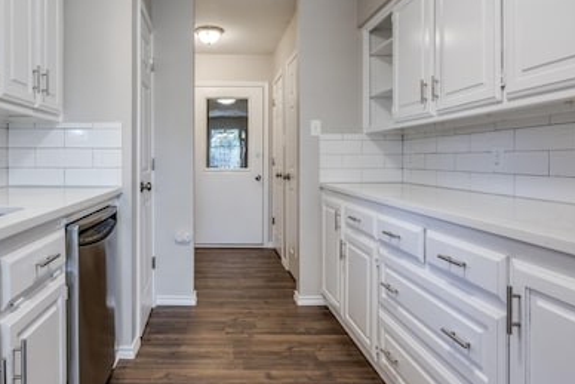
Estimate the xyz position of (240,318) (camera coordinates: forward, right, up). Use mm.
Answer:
(2827, -335, -843)

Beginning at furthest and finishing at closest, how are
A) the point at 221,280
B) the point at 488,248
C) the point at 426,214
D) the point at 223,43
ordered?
the point at 223,43
the point at 221,280
the point at 426,214
the point at 488,248

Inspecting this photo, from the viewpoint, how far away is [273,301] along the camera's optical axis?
319 cm

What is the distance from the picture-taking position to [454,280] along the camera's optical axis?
151 cm

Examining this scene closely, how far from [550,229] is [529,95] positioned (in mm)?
647

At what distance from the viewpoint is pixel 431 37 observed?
220 centimetres

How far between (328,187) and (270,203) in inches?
89.4

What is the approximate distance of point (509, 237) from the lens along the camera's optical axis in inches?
48.5

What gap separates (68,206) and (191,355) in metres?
1.25

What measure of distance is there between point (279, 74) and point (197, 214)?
1952mm

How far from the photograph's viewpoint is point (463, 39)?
76.4 inches

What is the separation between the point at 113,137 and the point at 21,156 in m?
0.51

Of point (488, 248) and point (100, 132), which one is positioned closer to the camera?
point (488, 248)

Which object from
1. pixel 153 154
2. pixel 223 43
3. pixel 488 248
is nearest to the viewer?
pixel 488 248

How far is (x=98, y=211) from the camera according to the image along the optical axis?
174cm

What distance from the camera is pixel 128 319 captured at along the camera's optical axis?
2.16 m

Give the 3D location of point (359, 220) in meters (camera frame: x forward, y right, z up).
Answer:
(2.33, 0.37, -0.14)

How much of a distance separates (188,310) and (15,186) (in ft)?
4.70

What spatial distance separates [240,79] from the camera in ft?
16.2

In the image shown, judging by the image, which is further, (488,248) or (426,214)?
(426,214)

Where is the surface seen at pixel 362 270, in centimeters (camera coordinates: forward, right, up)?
(230, 37, -41)

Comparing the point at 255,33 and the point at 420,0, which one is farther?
the point at 255,33

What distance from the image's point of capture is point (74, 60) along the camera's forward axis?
6.72 feet
